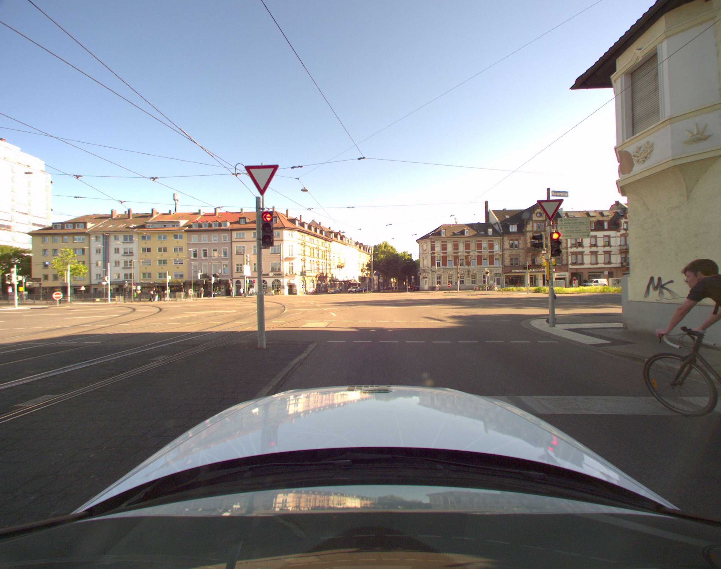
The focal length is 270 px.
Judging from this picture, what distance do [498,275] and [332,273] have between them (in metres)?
42.6

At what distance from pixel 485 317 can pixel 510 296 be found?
1556cm

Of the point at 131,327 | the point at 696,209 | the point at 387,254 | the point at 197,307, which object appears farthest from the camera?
the point at 387,254

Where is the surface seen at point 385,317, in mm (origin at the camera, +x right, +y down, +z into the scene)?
(902, 1505, 12013)

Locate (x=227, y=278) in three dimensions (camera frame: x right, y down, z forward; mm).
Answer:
(-29693, -884, 58241)

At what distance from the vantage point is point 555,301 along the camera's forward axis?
748 inches

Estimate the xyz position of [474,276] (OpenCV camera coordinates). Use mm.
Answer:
(23372, -1261, 57706)

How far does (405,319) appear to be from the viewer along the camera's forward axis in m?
11.1

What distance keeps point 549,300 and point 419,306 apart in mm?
10468

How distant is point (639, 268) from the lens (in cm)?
728

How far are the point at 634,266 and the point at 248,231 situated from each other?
61355 mm

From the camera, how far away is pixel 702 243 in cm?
588

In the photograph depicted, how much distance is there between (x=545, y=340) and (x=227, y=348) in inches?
314

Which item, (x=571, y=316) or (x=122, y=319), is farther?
(x=122, y=319)

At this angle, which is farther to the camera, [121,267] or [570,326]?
[121,267]

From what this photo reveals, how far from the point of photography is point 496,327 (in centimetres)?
905

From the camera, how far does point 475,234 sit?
5799 centimetres

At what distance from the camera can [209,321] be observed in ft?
37.1

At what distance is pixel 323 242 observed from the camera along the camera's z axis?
72.4 meters

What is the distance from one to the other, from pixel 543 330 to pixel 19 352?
13.9 metres

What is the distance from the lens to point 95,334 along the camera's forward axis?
877 cm

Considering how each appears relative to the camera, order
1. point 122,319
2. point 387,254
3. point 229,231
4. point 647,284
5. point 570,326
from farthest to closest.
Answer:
point 387,254 > point 229,231 > point 122,319 > point 570,326 > point 647,284

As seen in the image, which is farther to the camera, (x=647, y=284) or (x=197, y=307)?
(x=197, y=307)
